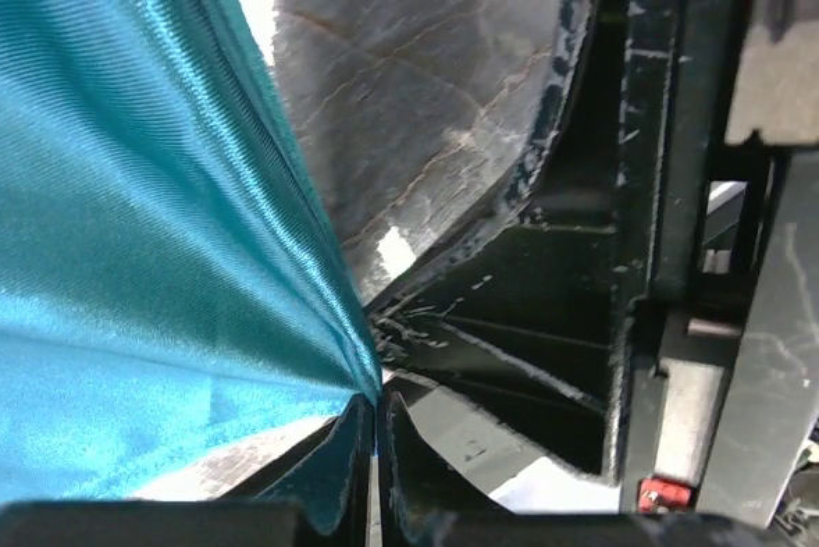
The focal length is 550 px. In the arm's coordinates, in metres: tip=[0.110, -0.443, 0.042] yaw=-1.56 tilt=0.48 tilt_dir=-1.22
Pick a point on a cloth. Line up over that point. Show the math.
Cloth: pixel (143, 305)
Spot straight below the gripper: (355, 373)
Gap right in the picture ≈ -0.048 m
Gap up in the picture ≈ 0.029 m
Picture right, in the arm's axes = (cos(yaw), sin(yaw)) = (cos(-1.56), sin(-1.56)) = (0.011, -1.000)
Picture up, in the arm's axes = (-sin(yaw), cos(yaw)) = (1.000, 0.011)
Move = gap right × picture right + gap up × picture up = -0.048 × (0.011, -1.000) + 0.029 × (1.000, 0.011) = (0.028, 0.048) m
Target = tip + move = (0.110, -0.443) + (0.028, 0.048) = (0.138, -0.395) m
Distance to move = √(0.028² + 0.048²) = 0.056 m
Already lined up (within 0.02 m)? 0.056 ≥ 0.02, so no
